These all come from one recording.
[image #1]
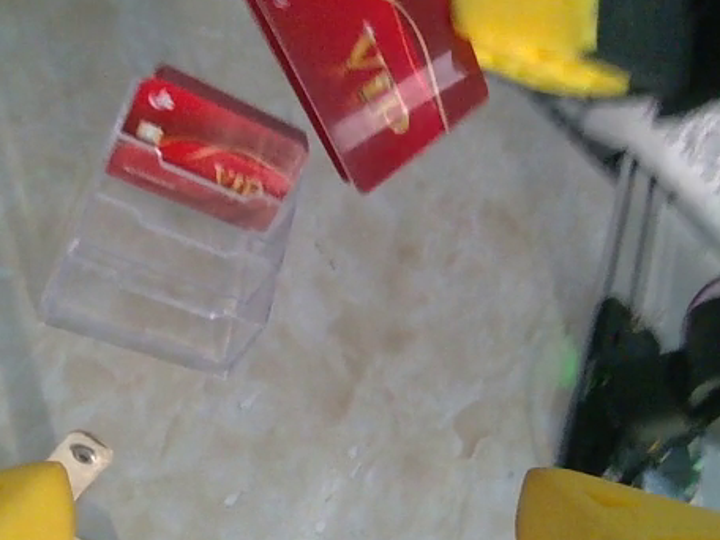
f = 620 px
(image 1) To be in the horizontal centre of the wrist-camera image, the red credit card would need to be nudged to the right.
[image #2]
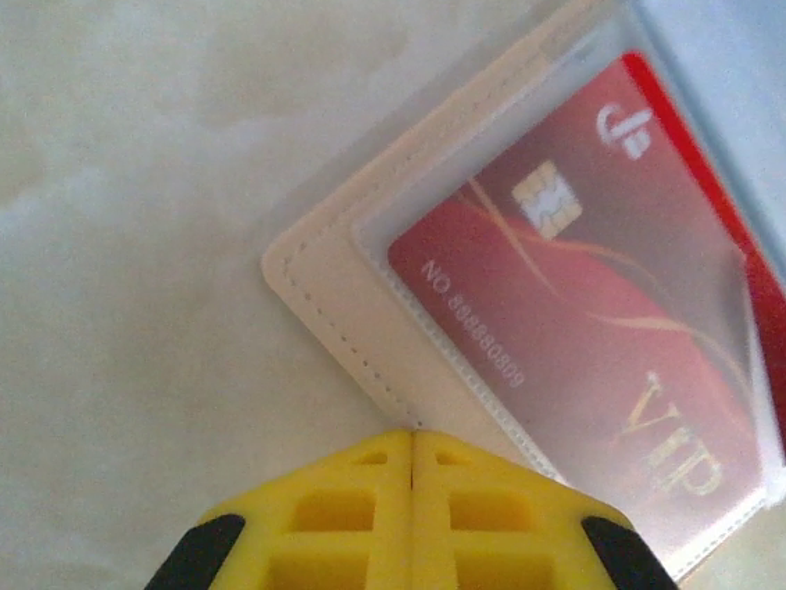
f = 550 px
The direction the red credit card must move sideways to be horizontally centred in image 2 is left.
